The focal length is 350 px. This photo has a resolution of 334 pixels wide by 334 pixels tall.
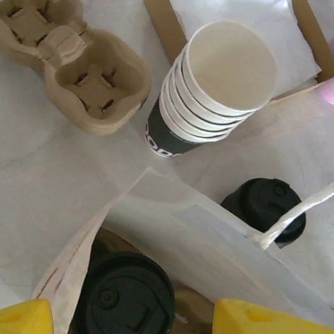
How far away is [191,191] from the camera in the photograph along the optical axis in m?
0.18

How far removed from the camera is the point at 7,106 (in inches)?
16.18

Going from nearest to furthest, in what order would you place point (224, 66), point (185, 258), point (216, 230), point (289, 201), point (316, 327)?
point (316, 327) < point (216, 230) < point (185, 258) < point (224, 66) < point (289, 201)

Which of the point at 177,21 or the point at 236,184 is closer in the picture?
the point at 177,21

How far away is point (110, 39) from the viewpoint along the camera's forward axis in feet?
1.33

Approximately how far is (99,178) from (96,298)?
0.636 ft

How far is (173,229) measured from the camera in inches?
9.92

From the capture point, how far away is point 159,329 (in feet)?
0.90

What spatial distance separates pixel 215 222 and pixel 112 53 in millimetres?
281

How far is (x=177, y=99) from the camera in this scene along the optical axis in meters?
0.33

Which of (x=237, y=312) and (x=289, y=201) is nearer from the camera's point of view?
(x=237, y=312)

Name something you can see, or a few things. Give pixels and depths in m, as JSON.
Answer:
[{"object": "coffee", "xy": [122, 308], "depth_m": 0.264}, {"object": "napkin box", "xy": [242, 6], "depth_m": 0.535}]

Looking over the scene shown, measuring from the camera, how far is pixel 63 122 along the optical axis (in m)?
0.43

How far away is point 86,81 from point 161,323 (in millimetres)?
288

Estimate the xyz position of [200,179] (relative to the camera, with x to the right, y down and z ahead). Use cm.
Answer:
(4.3, 1.7, 47.8)

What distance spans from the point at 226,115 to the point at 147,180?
15.8 centimetres

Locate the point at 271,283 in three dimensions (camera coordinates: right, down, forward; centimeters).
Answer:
(6.6, 7.4, 22.7)

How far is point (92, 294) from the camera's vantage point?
0.846 ft
